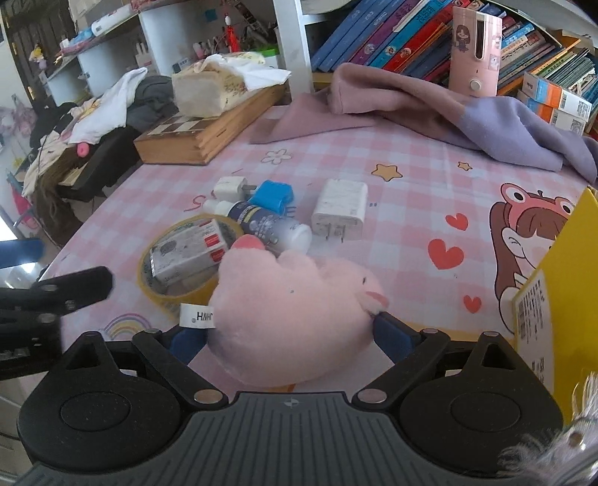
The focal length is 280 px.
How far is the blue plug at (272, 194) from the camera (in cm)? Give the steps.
Physical span ≈ 3.6 cm
Opposite edges: (256, 188), (291, 203)
Apparent span = sqrt((291 - 256)^2 + (203 - 188)^2) = 38 px
Depth = focal length * physical span / apparent span = 280 * 3.6 / 38 = 26.5 cm
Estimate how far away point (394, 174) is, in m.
0.29
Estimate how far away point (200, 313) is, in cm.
11.0
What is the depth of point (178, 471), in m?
0.03
